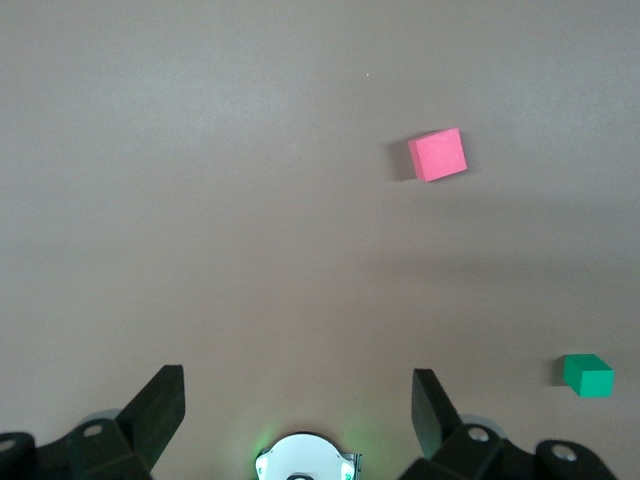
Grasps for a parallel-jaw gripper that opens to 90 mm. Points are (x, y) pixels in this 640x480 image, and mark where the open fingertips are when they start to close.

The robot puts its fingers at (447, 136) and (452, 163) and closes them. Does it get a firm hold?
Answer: No

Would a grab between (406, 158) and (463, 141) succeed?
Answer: Yes

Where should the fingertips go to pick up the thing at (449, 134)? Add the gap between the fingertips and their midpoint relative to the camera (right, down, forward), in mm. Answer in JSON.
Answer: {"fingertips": [[424, 126], [443, 182]], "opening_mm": 87, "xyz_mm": [164, -132, 570]}

